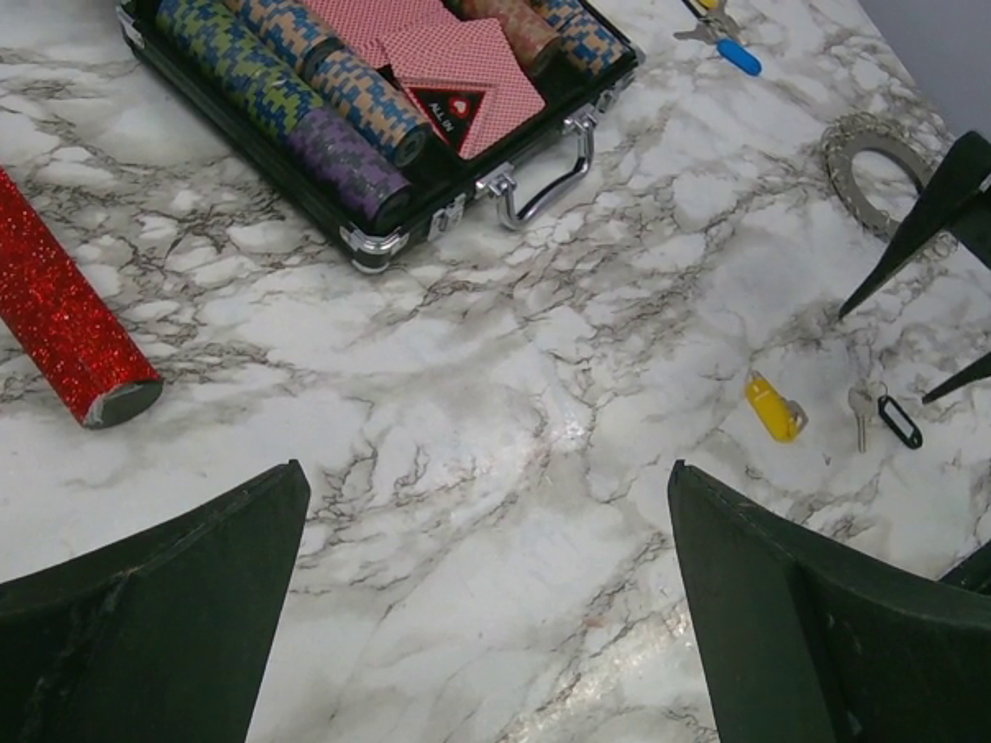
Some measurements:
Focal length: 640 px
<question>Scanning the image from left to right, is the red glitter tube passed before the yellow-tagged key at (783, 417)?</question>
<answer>Yes</answer>
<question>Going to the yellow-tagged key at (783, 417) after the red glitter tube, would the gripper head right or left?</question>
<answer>Right</answer>
